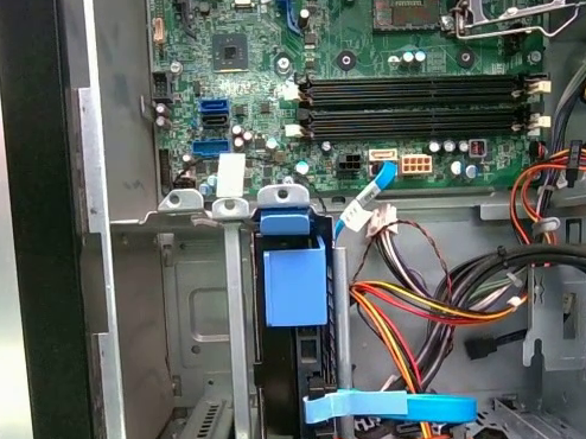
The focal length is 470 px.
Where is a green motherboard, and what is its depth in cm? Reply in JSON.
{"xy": [230, 48], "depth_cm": 28.3}
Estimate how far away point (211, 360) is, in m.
0.315
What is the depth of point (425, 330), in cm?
30.9
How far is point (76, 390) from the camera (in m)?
0.143
